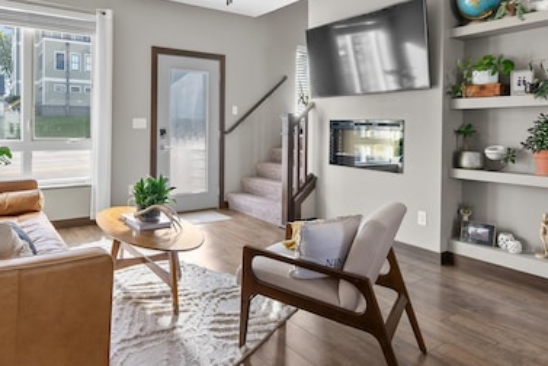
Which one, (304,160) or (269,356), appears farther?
(304,160)

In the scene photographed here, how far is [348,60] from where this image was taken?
425cm

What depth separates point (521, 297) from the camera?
3.26m

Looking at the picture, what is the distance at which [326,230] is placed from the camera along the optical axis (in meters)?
2.07

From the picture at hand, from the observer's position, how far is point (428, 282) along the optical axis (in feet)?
11.3

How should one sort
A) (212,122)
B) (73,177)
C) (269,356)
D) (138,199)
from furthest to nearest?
1. (212,122)
2. (73,177)
3. (138,199)
4. (269,356)

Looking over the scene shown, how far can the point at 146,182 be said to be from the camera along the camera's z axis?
2882 mm

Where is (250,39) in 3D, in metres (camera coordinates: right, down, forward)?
(-0.35, -2.09, 5.84)

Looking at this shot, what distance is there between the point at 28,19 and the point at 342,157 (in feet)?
12.0

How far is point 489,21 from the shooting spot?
341 centimetres

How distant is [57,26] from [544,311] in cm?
490

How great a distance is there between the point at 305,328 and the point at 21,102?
3.64 meters

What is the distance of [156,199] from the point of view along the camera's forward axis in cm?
286

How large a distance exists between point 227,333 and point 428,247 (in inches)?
86.4

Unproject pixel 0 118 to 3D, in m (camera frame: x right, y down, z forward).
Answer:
(-2.86, -0.67, 4.00)

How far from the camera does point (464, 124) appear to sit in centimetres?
384

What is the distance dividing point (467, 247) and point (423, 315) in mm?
1153

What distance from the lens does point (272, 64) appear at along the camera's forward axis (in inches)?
243

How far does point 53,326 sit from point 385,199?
333cm

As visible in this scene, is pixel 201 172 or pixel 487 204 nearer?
pixel 487 204

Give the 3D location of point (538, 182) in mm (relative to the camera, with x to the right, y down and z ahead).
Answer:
(1906, -32, 3307)

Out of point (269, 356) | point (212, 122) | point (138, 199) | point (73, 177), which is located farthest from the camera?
point (212, 122)
